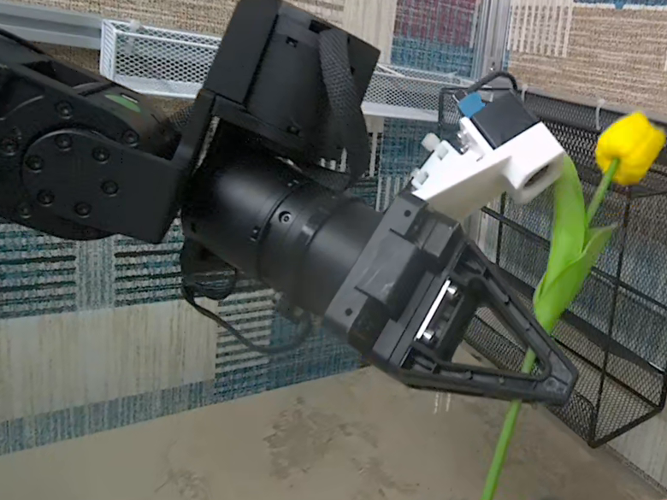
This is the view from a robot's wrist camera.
Between the surface at x=664, y=309 and the surface at x=106, y=156, the object deeper in the scene is the surface at x=664, y=309.
The camera depth at the surface at x=132, y=198 is 28.1 centimeters.
Of the pair the surface at x=617, y=41 and the surface at x=221, y=133, the one farther out is the surface at x=617, y=41.
